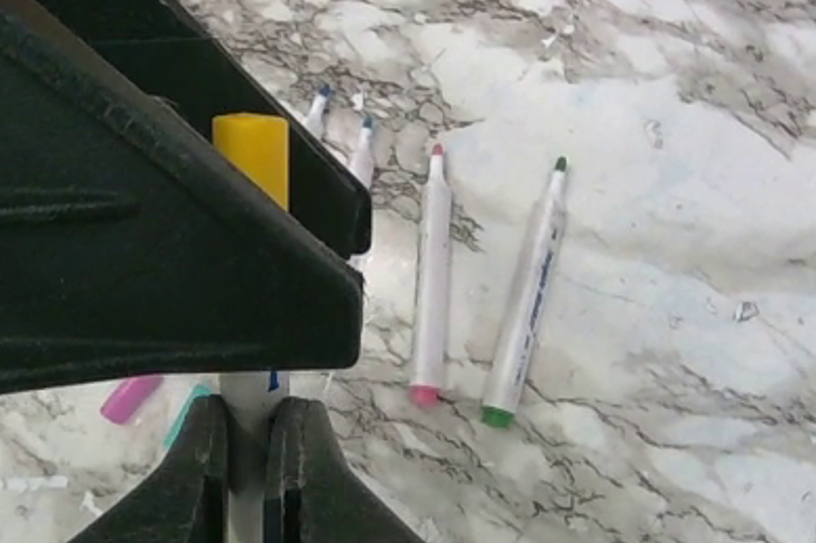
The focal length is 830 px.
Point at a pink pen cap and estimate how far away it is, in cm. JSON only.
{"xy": [120, 399], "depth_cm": 38.0}
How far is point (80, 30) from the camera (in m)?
0.144
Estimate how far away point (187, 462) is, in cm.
10.8
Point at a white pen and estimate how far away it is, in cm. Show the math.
Pixel: (517, 336)
Edges: (494, 426), (562, 158)
Size in pixels = sqrt((562 - 494)^2 + (426 - 158)^2) = 276 px
Real size ≈ 11.2 cm
Distance from the camera = focal length * real size / size in pixels = 830 * 11.2 / 276 = 33.7 cm
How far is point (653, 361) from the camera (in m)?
0.311
